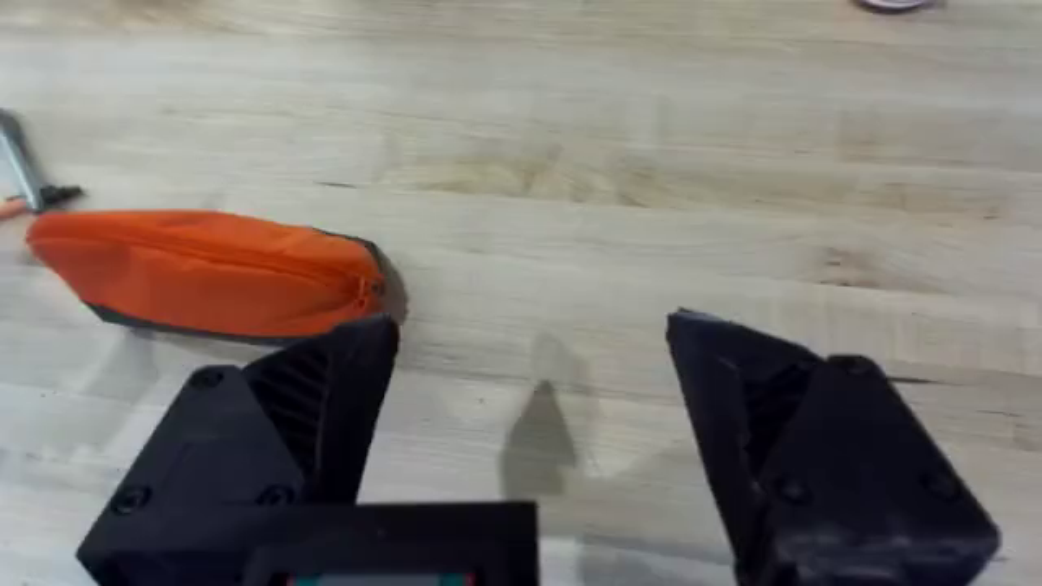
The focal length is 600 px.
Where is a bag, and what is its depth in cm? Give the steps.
Position in the image: (192, 271)
Edge pixels: (33, 250), (380, 295)
Span in pixels = sqrt((380 - 33)^2 + (295 - 250)^2) = 350 px
Physical span: about 22.7 cm
Distance = focal length * physical span / span in pixels = 600 * 22.7 / 350 = 38.9 cm
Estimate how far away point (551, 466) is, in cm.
37.8
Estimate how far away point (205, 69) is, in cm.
51.0
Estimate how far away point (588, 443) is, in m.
0.379
